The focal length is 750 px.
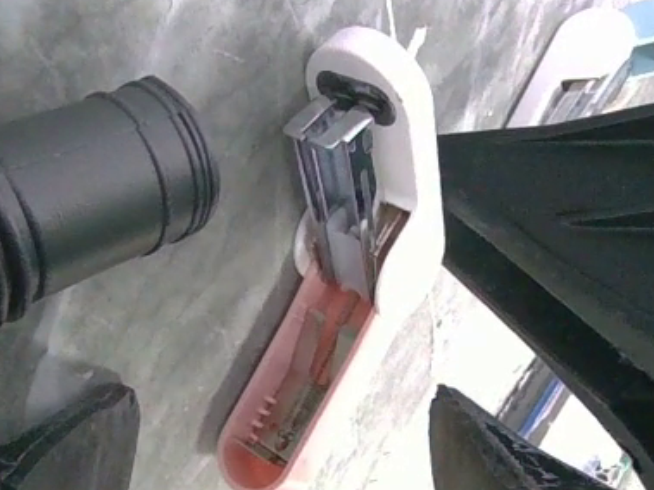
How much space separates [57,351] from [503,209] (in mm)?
97

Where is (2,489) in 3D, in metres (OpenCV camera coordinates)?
(-0.040, 0.030, 0.087)

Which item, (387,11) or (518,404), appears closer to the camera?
(387,11)

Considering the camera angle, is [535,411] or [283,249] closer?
[283,249]

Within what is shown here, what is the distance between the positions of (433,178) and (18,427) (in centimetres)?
9.7

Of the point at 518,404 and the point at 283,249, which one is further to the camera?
the point at 518,404

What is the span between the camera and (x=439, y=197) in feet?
0.550

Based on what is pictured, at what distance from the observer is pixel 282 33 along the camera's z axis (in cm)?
15.0

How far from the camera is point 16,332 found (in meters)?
0.122

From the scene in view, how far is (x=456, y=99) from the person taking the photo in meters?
0.222

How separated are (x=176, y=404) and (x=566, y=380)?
3.77 inches

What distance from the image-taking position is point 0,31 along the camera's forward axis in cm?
10.3

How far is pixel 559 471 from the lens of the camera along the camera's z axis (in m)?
0.097

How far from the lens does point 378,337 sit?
17.8 cm

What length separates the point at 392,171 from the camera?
16.1cm

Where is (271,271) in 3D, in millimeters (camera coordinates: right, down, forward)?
(-13, 7, 177)

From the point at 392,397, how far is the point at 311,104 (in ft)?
0.463

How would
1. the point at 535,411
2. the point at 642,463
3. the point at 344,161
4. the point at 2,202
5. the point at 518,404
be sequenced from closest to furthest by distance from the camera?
the point at 2,202
the point at 344,161
the point at 642,463
the point at 518,404
the point at 535,411

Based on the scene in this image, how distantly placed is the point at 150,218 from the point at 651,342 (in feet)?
0.319

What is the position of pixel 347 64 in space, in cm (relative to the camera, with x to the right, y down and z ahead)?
(0.4, -3.5, 14.8)

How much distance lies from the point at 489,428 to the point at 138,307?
71mm

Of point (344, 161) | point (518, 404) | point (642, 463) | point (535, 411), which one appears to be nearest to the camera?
point (344, 161)

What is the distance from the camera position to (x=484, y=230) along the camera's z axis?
0.169m
